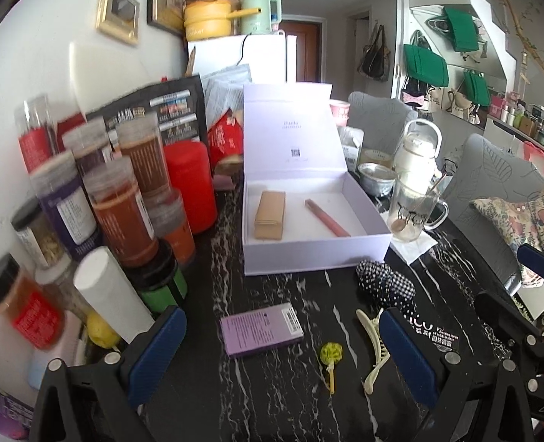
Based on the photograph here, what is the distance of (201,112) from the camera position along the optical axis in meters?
0.438

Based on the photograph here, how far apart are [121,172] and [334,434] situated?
339 mm

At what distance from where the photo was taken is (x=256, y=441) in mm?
154

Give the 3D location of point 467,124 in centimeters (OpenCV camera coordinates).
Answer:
(180.7, -95.6, 150.8)

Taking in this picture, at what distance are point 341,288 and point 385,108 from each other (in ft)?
2.672

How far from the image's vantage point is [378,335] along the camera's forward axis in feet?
0.769

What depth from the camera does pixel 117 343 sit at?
0.734 ft

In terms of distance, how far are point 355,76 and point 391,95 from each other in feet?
3.817

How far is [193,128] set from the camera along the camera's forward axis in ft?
1.422

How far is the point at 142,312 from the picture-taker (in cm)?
23.7

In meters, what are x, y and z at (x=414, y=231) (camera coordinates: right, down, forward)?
(0.250, 0.014, 0.361)

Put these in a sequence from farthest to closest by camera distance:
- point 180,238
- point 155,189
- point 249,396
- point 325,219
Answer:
point 325,219
point 180,238
point 155,189
point 249,396

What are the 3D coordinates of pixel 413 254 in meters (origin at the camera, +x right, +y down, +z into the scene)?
(0.246, 0.055, 0.356)

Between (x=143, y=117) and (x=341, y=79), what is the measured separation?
3.425 meters

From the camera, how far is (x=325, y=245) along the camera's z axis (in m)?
0.314

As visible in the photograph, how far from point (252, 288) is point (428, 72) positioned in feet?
6.903

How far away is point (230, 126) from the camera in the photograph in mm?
527

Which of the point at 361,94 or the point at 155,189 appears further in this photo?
the point at 361,94

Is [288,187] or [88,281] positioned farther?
[288,187]

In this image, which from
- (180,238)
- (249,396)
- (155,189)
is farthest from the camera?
(180,238)

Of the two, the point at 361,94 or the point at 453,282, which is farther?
the point at 361,94

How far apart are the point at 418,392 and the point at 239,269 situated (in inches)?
12.15

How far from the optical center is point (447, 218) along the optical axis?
45.0 centimetres
